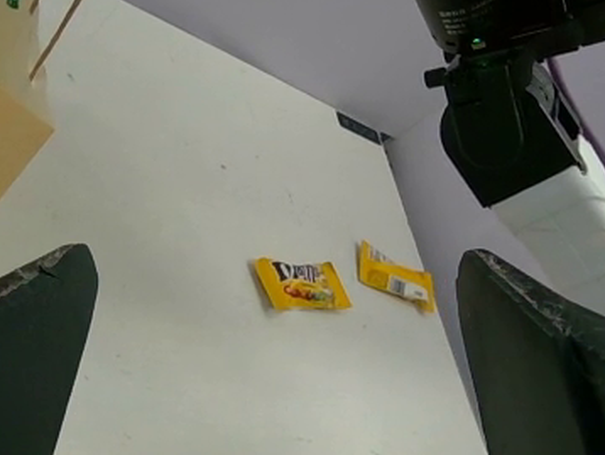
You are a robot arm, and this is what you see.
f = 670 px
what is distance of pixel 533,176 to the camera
35.7 cm

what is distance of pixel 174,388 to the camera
60.2 cm

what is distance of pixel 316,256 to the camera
85.3 cm

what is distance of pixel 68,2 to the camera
74.8 cm

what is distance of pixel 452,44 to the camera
35.3 cm

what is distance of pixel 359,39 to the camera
98.1 cm

